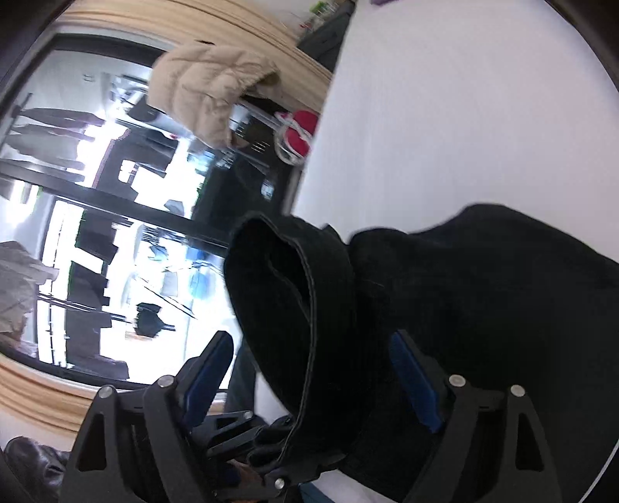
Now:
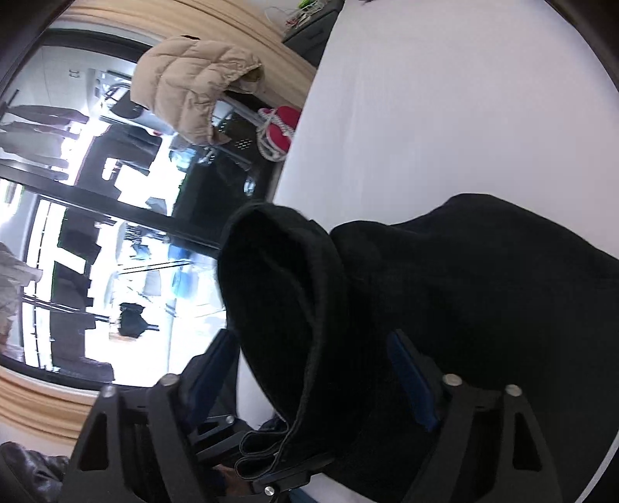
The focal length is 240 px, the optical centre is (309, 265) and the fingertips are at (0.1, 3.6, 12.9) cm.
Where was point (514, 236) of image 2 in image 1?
[523, 246]
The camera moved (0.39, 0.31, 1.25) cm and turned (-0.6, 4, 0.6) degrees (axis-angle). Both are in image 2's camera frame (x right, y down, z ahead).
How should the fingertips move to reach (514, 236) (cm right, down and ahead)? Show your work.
In image 1: (523, 246)
Lens distortion: too large to triangulate
Depth ≈ 12.3 cm
Right of the camera ≈ 14.6 cm
Down from the camera ≈ -2.0 cm
Offset = (right, down, depth) - fingertips = (14.6, -2.0, 12.3) - (0.1, 3.6, 12.9) = (14.5, -5.6, -0.6) cm
Between the fingers? no
